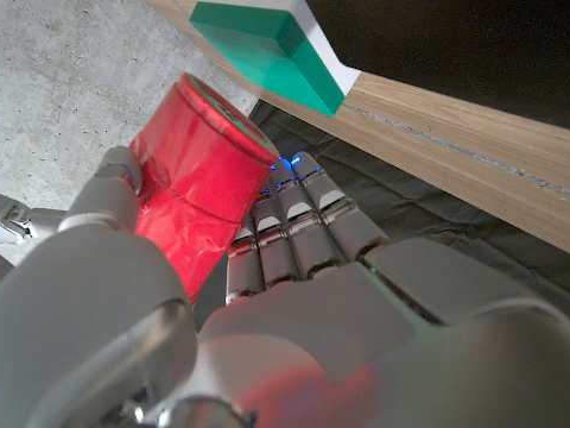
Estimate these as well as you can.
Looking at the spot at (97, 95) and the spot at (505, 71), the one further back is the spot at (97, 95).
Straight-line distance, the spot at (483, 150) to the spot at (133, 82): 87.4cm.
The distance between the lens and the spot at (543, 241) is 58.5cm.
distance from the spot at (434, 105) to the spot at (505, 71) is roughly 26.6cm
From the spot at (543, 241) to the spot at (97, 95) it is 111.2cm.
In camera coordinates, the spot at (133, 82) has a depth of 77.0cm.
